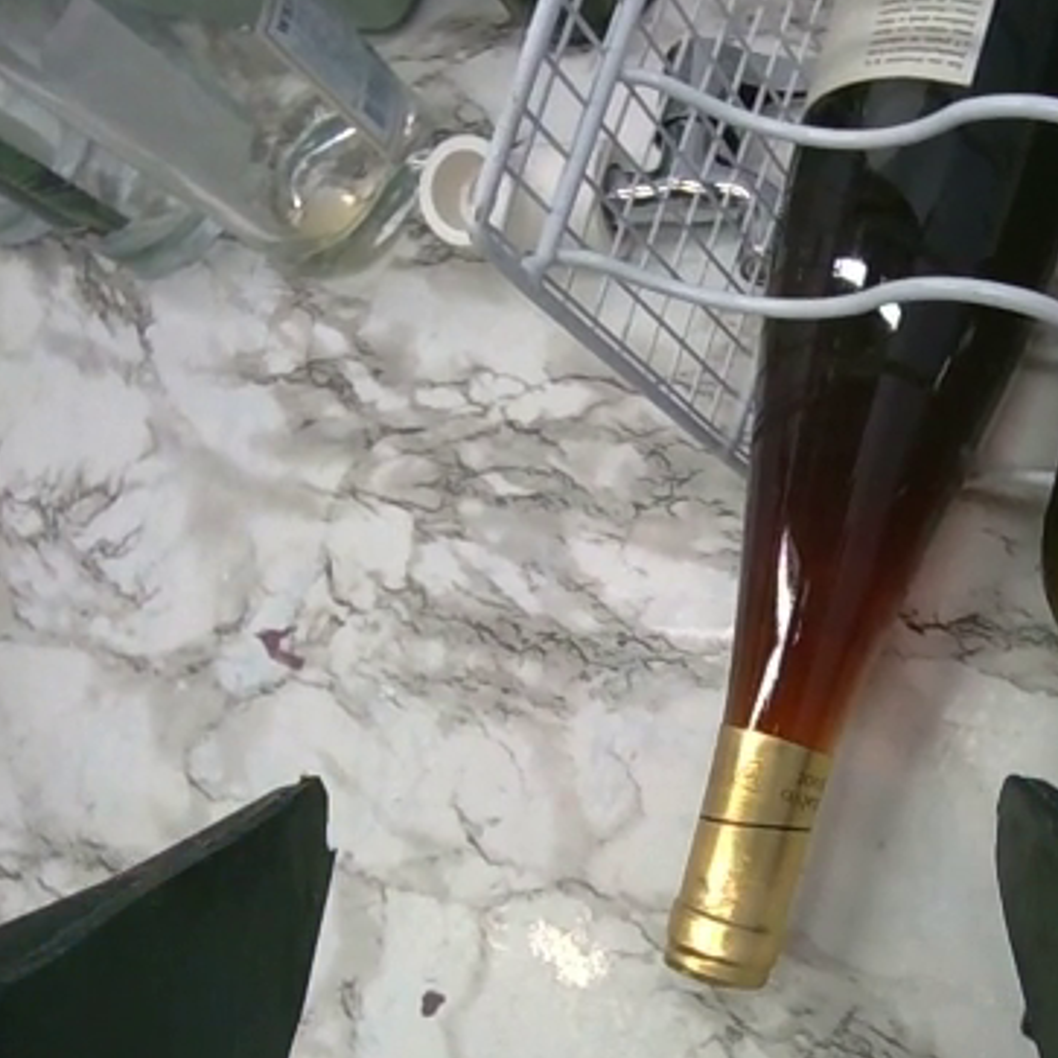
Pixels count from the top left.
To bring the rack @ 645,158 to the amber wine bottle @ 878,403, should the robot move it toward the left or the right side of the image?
right

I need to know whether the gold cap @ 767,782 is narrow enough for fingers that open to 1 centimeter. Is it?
no

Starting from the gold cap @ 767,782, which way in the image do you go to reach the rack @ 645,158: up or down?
up

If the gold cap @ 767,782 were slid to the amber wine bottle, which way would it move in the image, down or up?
up

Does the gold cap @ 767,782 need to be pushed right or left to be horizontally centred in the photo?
left

